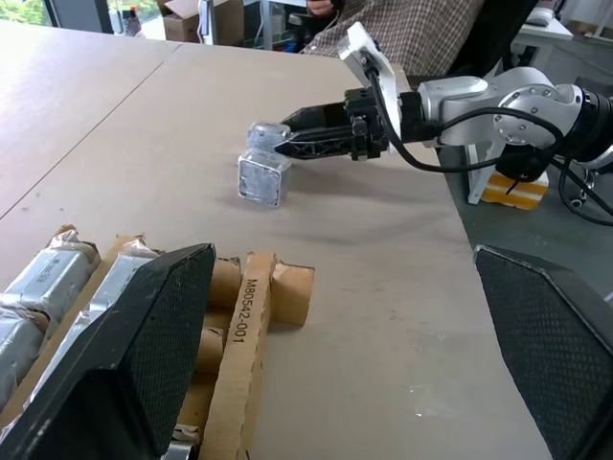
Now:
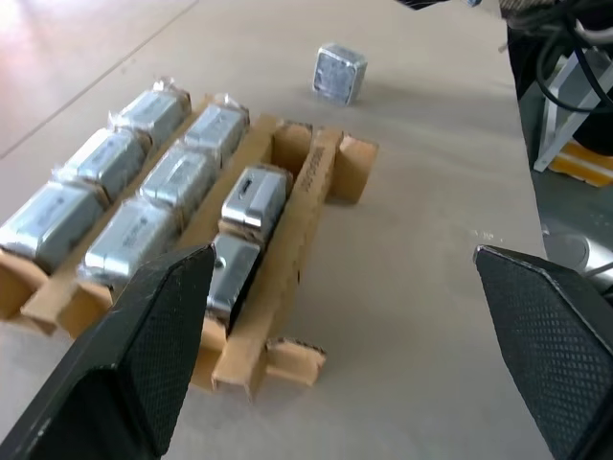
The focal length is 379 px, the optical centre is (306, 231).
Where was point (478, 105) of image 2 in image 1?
[407, 183]
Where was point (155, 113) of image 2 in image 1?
[53, 278]
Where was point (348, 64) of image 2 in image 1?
[271, 170]
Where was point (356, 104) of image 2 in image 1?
[287, 203]
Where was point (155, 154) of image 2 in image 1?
[57, 329]
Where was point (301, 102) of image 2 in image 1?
[227, 214]
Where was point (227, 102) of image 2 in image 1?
[139, 248]
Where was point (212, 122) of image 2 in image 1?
[122, 276]
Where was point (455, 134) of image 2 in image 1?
[392, 220]
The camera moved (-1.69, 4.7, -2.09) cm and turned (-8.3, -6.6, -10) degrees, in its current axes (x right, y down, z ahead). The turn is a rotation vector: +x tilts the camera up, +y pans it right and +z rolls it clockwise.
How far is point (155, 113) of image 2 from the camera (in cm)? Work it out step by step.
Match in image 1: (53, 278)
Lens distortion: small
Corrected for the turn = (53, 278) rotated by (8.3, 6.6, 10) degrees = (112, 184)
Disparity in y = 184 - 113 = 71 px
Pixels from centre = 184 - 231 = -47 px
Depth = (focal length * move down - pixels from centre * move ahead) / disparity = (379 * 4.7 - (-47) * (-2.09)) / 71 = (1781.3 - 98.23) / 71 = 1683.07 / 71 = 23.7 cm
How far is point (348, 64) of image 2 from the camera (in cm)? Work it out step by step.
Match in image 1: (271, 170)
Lens distortion: small
Corrected for the turn = (271, 170) rotated by (8.3, 6.6, 10) degrees = (331, 111)
Disparity in y = 111 - 64 = 47 px
Pixels from centre = 111 - 231 = -120 px
Depth = (focal length * move down - pixels from centre * move ahead) / disparity = (379 * 4.7 - (-120) * (-2.09)) / 47 = (1781.3 - 250.8) / 47 = 1530.5 / 47 = 32.6 cm
